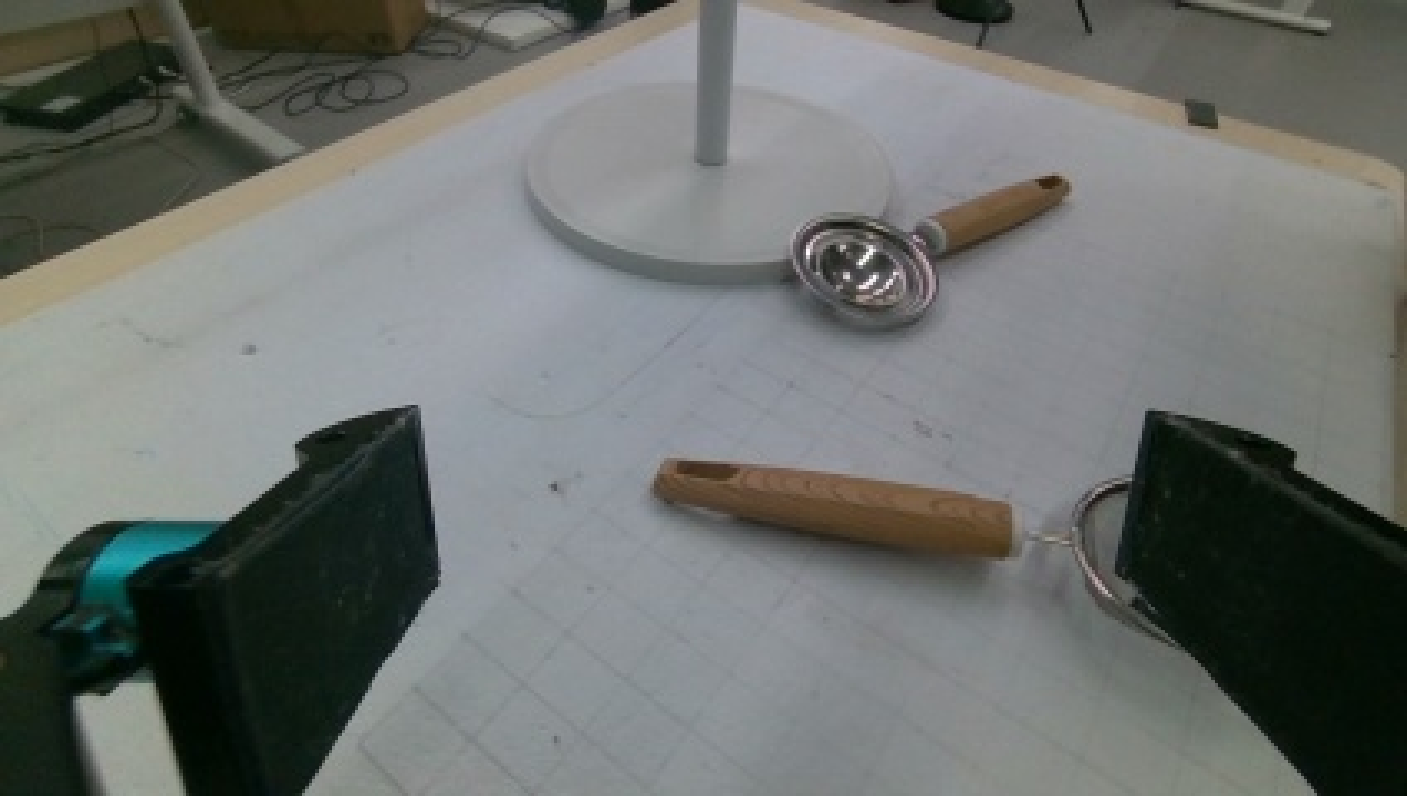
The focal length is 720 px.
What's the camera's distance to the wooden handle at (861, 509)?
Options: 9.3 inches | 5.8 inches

9.3 inches

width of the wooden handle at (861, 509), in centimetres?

2.0 centimetres

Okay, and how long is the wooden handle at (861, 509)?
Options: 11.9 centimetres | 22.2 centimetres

11.9 centimetres

